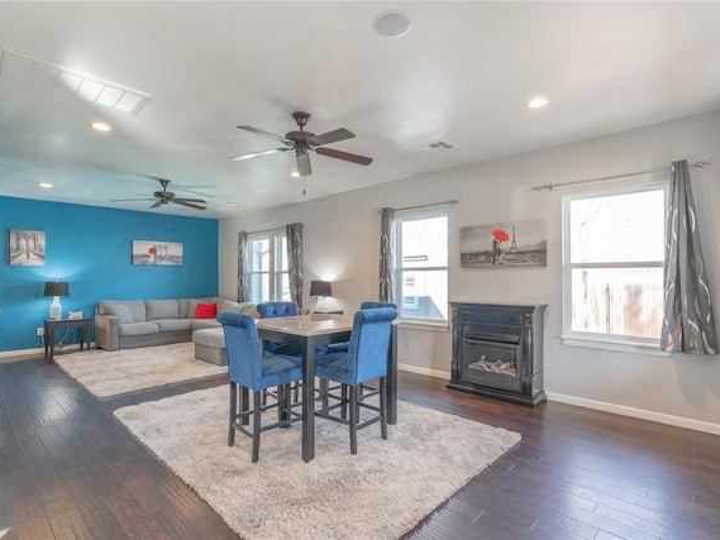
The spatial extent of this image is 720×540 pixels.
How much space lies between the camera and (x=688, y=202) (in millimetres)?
3256

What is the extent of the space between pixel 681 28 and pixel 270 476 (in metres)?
3.68

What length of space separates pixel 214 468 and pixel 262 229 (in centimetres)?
583

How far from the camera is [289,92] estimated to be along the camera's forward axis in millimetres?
2879

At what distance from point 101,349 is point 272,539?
640 centimetres

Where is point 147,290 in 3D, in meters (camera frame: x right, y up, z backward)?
(-4.53, -0.43, -7.97)

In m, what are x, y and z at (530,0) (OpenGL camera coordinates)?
(0.87, 1.38, -1.93)

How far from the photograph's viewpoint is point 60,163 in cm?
460

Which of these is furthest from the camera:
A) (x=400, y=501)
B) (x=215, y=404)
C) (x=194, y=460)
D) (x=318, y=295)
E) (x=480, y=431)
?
(x=318, y=295)

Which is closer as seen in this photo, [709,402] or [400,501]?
[400,501]

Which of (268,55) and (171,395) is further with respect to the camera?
(171,395)

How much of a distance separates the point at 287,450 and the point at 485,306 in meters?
2.57

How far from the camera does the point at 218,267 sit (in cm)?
911

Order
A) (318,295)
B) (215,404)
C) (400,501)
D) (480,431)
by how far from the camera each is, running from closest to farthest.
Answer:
(400,501)
(480,431)
(215,404)
(318,295)

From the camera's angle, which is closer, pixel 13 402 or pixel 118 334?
pixel 13 402

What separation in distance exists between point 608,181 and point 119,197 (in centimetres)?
721

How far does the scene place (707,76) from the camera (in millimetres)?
2692

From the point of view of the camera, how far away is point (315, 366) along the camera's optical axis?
308 cm

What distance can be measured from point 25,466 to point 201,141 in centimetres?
306

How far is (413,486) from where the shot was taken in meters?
2.37

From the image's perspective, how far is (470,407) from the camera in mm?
3839

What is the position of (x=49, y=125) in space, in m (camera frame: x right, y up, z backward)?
(-2.87, 1.33, -3.46)

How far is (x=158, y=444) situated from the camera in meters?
2.92
